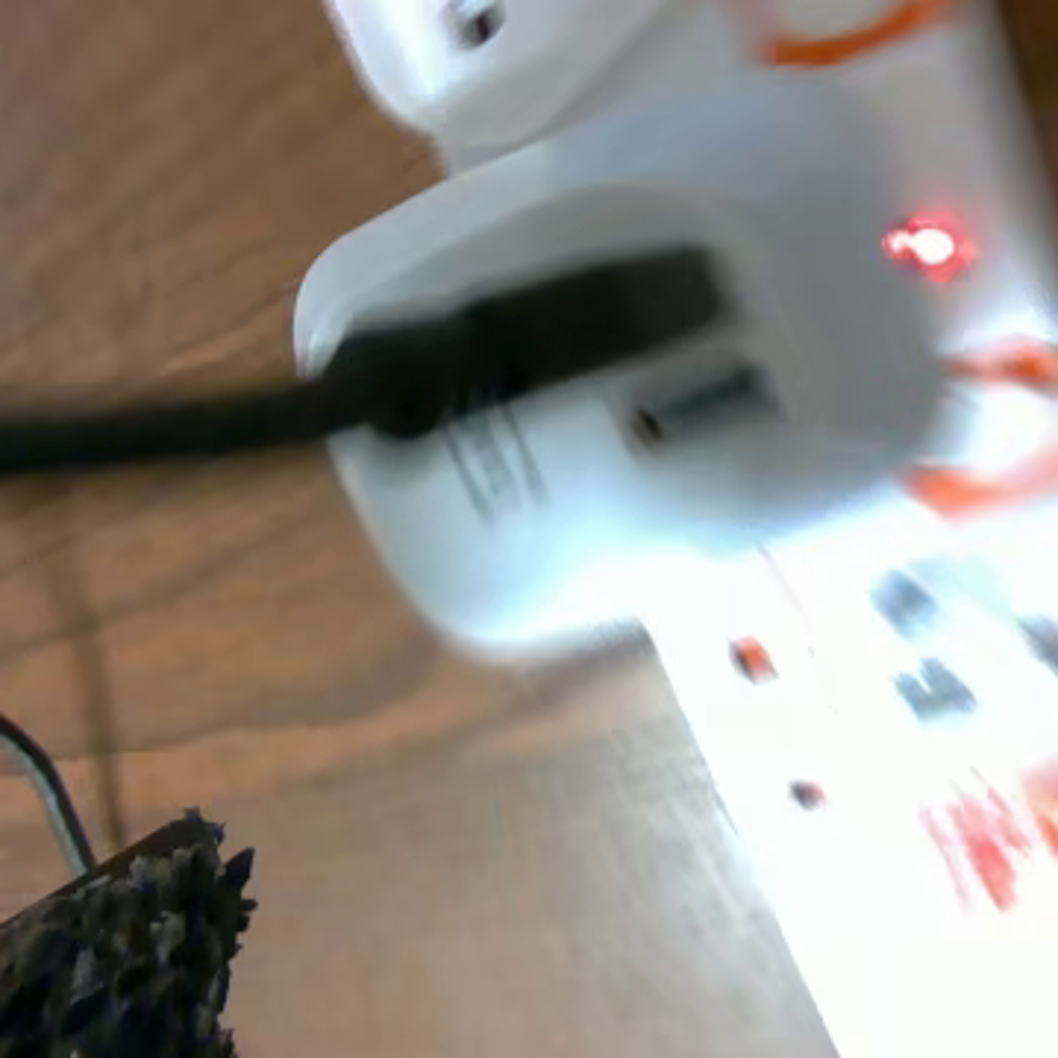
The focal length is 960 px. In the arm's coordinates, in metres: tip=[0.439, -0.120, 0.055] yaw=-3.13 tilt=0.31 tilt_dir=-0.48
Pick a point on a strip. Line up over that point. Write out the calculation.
Strip: at (977, 706)
Where the gripper would land: (755, 692)
Error right in the image ≈ 0.029 m
Error up in the image ≈ 0.002 m
Image right, in the arm's axes = (cos(yaw), sin(yaw)) = (cos(-3.13), sin(-3.13)) = (-1.000, -0.012)
Image up, in the arm's axes = (-sin(yaw), cos(yaw)) = (0.012, -1.000)
Move = error right · image right + error up · image up = 0.029 · (-1.000, -0.012) + 0.002 · (0.012, -1.000) = (-0.029, -0.002) m
Goal = tip + move = (0.439, -0.120) + (-0.029, -0.002) = (0.410, -0.122) m
Length of the move = √((-0.029)² + (-0.002)²) = 0.029 m
Lined up before moving (within 0.02 m)? 0.029 ≥ 0.02, so no
